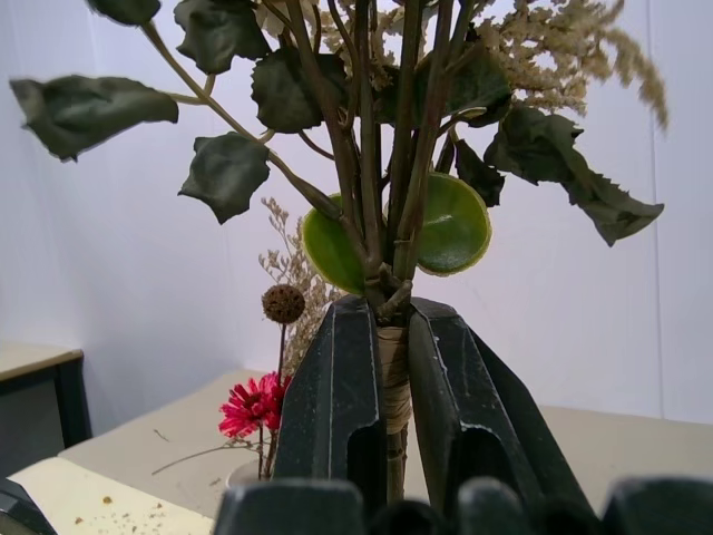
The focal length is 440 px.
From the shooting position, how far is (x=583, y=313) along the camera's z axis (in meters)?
0.598

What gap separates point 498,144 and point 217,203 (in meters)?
0.077

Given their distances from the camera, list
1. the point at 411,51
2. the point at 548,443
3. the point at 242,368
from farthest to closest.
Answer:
the point at 242,368 > the point at 411,51 > the point at 548,443

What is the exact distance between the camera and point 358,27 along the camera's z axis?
94 millimetres

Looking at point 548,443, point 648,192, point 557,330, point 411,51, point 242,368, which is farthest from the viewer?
point 242,368

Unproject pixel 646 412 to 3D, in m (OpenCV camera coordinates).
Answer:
(0.394, 0.196, 0.585)

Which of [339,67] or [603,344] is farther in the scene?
[603,344]

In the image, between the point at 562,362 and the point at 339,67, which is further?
the point at 562,362

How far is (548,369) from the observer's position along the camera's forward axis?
0.637m

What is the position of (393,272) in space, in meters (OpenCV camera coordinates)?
(0.009, 0.001, 0.100)

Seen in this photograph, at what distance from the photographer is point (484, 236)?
0.103 metres

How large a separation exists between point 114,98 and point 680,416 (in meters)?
0.708

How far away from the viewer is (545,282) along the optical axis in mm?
613

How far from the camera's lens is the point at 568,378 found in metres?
0.626

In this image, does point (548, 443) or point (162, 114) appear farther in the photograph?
point (162, 114)

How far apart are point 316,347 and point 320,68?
6.2cm

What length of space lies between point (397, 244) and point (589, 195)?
5.6 centimetres

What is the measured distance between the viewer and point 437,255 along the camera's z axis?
0.338 ft

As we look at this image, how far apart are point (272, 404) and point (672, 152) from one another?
530mm

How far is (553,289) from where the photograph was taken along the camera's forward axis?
610mm

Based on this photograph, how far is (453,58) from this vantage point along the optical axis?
9.4cm

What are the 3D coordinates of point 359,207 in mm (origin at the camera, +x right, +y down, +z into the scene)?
(2, -13, 100)

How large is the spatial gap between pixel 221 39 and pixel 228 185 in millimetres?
35
